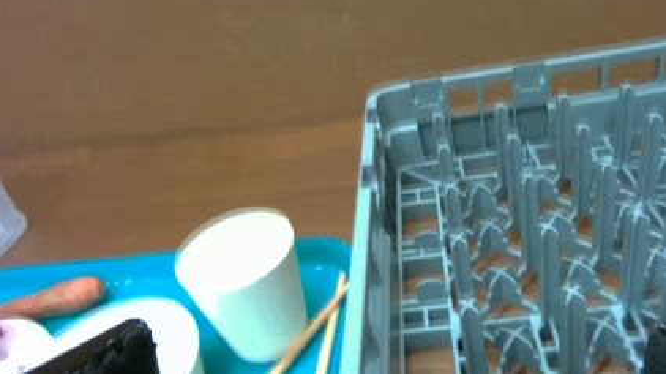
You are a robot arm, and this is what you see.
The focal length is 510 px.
**Question:** Determine if the white cup sits right or left of the carrot in the picture.
**Answer:** Right

**Question:** What 3D move in camera directions (left/right, up/down, forward/back) takes the white cup at column 235, row 264 to the position of the teal tray at column 138, row 275?
**Answer:** 13.1 cm to the left, 3.7 cm down and 12.9 cm forward

**Question:** Does the white cup measure under 3.9 cm across?
**Answer:** Nope

